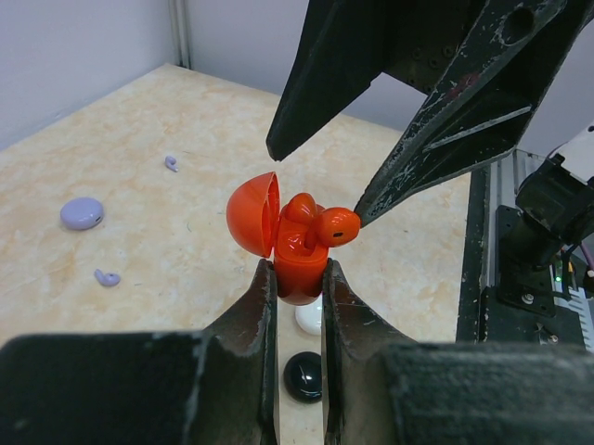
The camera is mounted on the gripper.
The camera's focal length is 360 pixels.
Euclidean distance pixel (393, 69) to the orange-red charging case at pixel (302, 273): 11.9 cm.
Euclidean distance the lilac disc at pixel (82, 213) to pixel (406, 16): 45.2 cm.
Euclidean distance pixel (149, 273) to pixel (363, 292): 25.8 cm.
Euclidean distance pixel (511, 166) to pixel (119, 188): 68.8 cm.
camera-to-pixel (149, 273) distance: 42.9 cm.
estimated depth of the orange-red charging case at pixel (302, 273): 12.7 cm.
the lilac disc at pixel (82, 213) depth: 45.9 cm.
